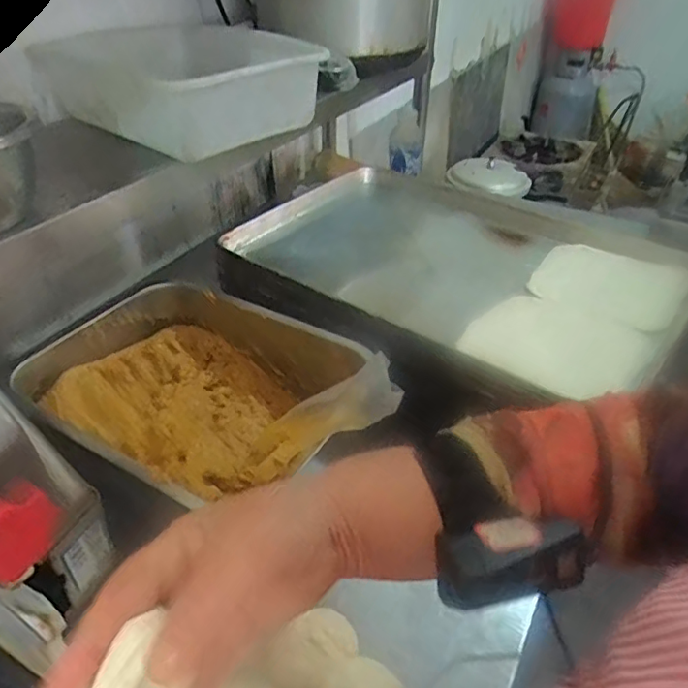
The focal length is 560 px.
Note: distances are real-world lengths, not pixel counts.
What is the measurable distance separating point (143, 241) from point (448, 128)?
1496 millimetres

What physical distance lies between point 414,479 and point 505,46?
2544 millimetres

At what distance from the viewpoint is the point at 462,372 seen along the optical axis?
0.63 meters

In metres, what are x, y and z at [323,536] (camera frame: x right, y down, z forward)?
(-0.010, 0.092, 0.269)

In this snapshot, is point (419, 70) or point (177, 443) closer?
point (177, 443)

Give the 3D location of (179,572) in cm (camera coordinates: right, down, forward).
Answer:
(-7.5, 10.5, 25.9)

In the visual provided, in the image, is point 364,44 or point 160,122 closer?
point 160,122

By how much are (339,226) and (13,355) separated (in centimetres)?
53.9

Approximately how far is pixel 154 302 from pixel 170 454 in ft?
0.82

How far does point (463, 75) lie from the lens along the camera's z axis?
2275 mm

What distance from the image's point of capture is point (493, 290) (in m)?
0.84

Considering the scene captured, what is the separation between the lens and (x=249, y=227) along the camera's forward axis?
2.894ft

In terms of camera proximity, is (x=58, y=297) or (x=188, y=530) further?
(x=58, y=297)

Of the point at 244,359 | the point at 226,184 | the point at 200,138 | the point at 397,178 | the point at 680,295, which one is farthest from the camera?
the point at 226,184

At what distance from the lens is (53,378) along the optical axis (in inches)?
25.58

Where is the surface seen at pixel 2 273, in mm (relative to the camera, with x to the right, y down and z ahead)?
(-507, -104, 838)

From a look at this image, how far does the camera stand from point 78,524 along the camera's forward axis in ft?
1.15

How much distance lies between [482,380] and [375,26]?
67.4 cm

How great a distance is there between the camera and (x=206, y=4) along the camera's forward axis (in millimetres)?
959

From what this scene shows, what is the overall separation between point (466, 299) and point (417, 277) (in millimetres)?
81

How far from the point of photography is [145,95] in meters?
0.61

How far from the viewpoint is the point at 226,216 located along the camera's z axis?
1237 mm

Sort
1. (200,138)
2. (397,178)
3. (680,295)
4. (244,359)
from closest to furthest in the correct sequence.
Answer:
1. (200,138)
2. (244,359)
3. (680,295)
4. (397,178)
